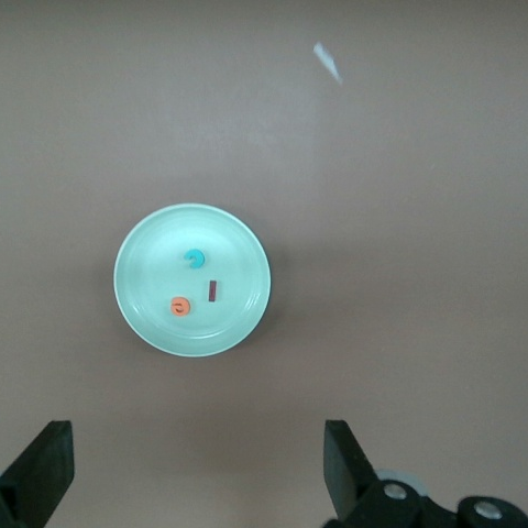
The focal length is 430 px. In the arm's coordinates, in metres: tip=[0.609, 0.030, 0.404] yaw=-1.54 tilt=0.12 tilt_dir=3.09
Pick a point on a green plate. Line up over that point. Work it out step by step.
Green plate: pixel (185, 246)
Going straight down, the gripper lands at: (221, 253)
Offset right in the image ≈ -0.047 m
Offset up in the image ≈ 0.009 m
Image right, in the arm's axes = (cos(yaw), sin(yaw)) = (cos(-1.54), sin(-1.54)) = (0.031, -1.000)
Image up, in the arm's axes = (-sin(yaw), cos(yaw)) = (1.000, 0.031)
Move = offset right · image right + offset up · image up = -0.047 · (0.031, -1.000) + 0.009 · (1.000, 0.031) = (0.008, 0.047) m
Goal = tip + move = (0.609, 0.030) + (0.008, 0.047) = (0.617, 0.077) m
Length of the move = √(0.008² + 0.047²) = 0.048 m
Lined up to begin with (within 0.02 m)? 0.048 ≥ 0.02, so no
